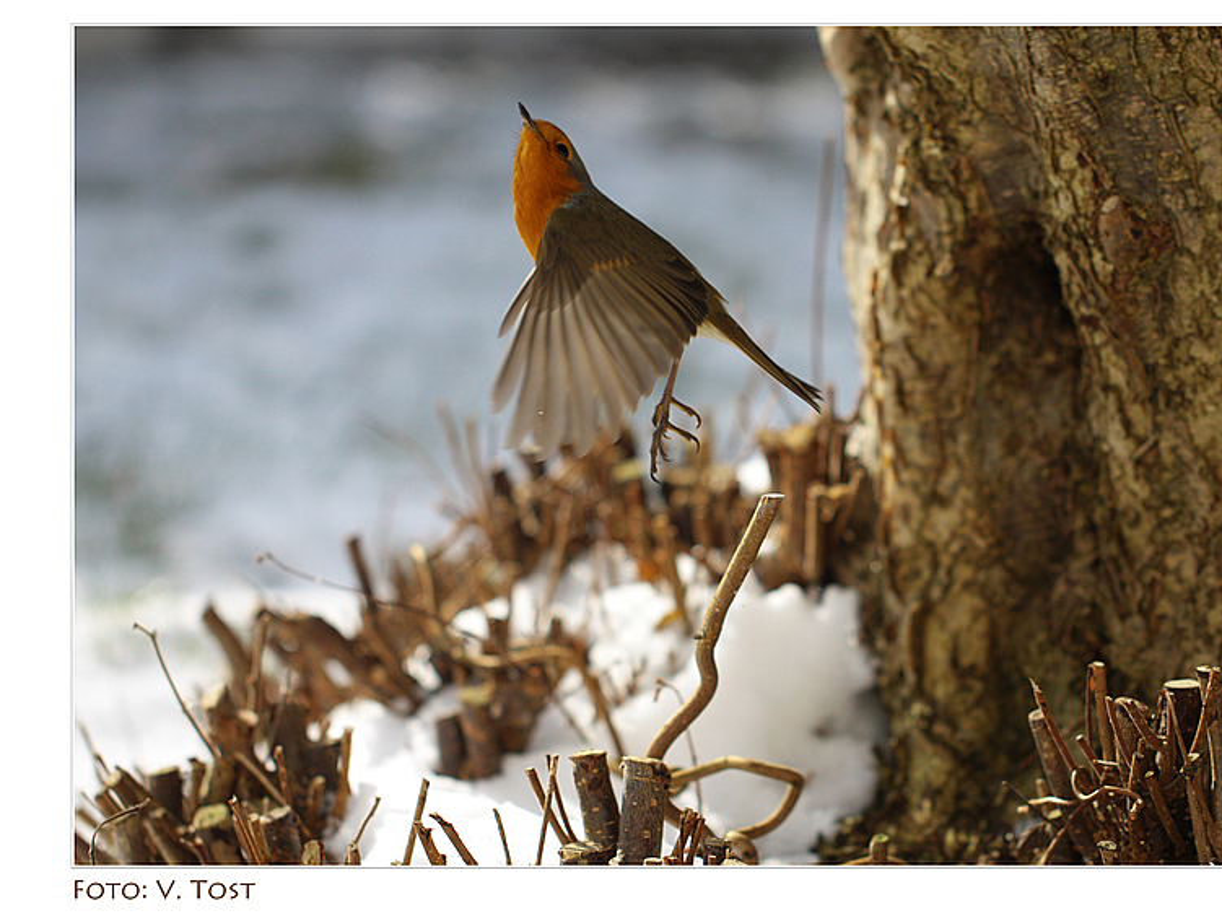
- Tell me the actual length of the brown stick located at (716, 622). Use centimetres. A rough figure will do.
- 9 cm
